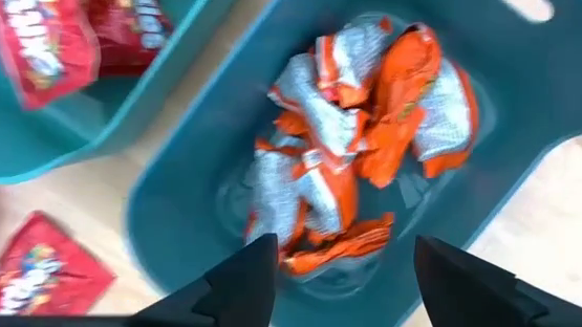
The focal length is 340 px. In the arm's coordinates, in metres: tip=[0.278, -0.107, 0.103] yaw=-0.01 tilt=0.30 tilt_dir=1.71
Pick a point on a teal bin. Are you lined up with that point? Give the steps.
Teal bin: pixel (552, 68)
Spot straight below the gripper: (341, 211)
Gap right in the picture: about 0.097 m
Gap up in the picture: about 0.070 m
Picture right, in the arm's axes = (cos(yaw), sin(yaw)) = (cos(-0.01), sin(-0.01)) = (1.000, -0.010)
Picture up, in the arm's axes = (-sin(yaw), cos(yaw)) = (0.010, 1.000)
Move = gap right * picture right + gap up * picture up = 0.097 * (1.000, -0.010) + 0.070 * (0.010, 1.000) = (0.098, 0.069) m
Goal = tip + move = (0.278, -0.107) + (0.098, 0.069) = (0.376, -0.038) m
Distance to move = sqrt(0.098^2 + 0.069^2) = 0.120 m
Lined up (within 0.02 m)? 0.120 >= 0.02, so no
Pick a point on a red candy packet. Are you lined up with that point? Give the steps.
Red candy packet: pixel (51, 281)
Spot straight below the gripper: (341, 211)
Gap right in the picture: about -0.182 m
Gap up in the picture: about -0.052 m
Picture right, in the arm's axes = (cos(yaw), sin(yaw)) = (cos(-0.01), sin(-0.01)) = (1.000, -0.010)
Picture up, in the arm's axes = (-sin(yaw), cos(yaw)) = (0.010, 1.000)
Move = gap right * picture right + gap up * picture up = -0.182 * (1.000, -0.010) + (-0.052) * (0.010, 1.000) = (-0.183, -0.050) m
Goal = tip + move = (0.278, -0.107) + (-0.183, -0.050) = (0.095, -0.157) m
Distance to move = sqrt((-0.183)^2 + (-0.050)^2) = 0.190 m
Lined up (within 0.02 m)? 0.190 >= 0.02, so no
